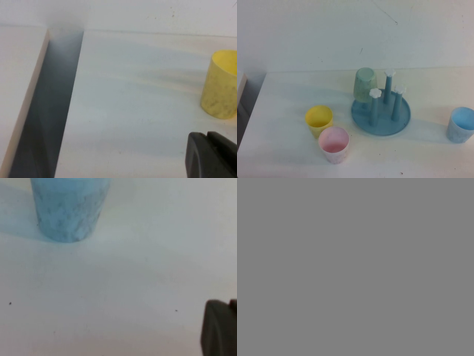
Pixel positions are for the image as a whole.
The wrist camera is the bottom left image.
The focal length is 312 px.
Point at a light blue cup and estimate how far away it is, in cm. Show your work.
Position in the image: (70, 183)
Opposite edges: (32, 190), (111, 178)
Apparent span = sqrt((111 - 32)^2 + (190 - 178)^2) = 80 px
Actual span: about 6.6 cm
Depth = focal length * actual span / apparent span = 312 * 6.6 / 80 = 25.7 cm
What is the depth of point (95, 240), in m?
0.31
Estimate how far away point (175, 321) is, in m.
0.26
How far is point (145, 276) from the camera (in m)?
0.29
